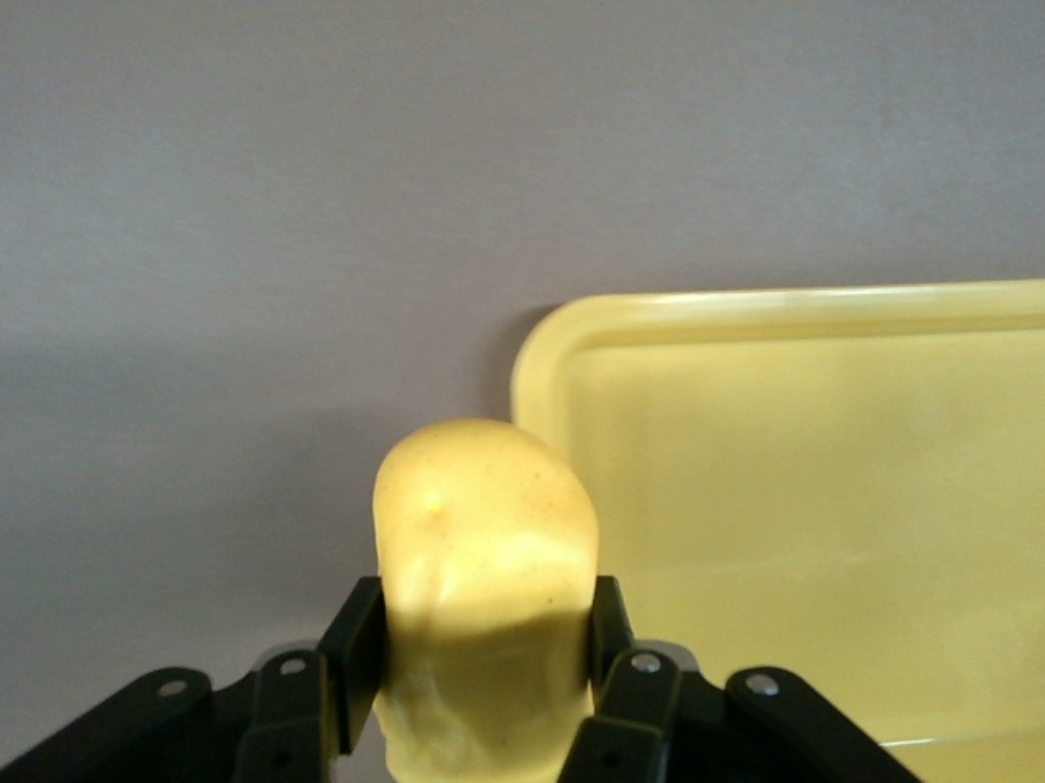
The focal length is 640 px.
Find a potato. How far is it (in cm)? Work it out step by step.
Pixel: (484, 514)
Edge pixels: (386, 601), (590, 601)
Apparent span = 590 - 386 = 204 px
Actual span ~ 4.4 cm
Depth = focal length * actual span / apparent span = 640 * 4.4 / 204 = 13.8 cm
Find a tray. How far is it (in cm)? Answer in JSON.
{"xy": [810, 465], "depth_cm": 28.6}
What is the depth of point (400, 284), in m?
0.260
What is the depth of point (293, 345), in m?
0.262
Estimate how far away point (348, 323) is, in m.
0.262
